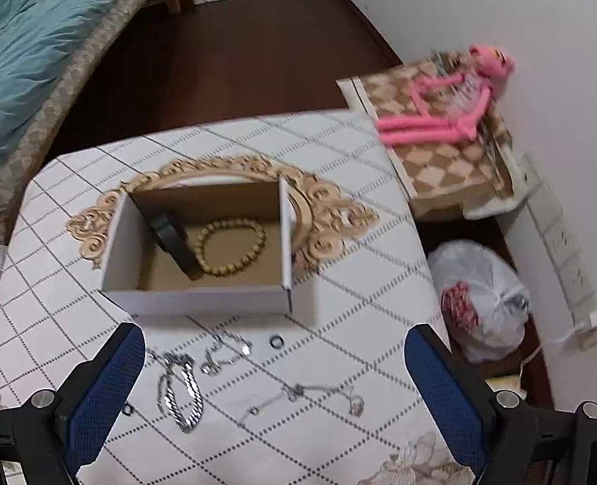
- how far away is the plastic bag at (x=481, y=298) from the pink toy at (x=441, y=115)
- 49.1 cm
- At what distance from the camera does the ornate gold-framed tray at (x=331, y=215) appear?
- 40.1 cm
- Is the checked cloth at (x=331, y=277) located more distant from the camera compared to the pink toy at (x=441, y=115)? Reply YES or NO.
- NO
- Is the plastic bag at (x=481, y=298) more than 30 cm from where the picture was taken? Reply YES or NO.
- YES
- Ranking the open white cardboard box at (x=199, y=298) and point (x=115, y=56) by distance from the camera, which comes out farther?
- point (x=115, y=56)
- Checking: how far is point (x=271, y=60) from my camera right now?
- 140.1 cm
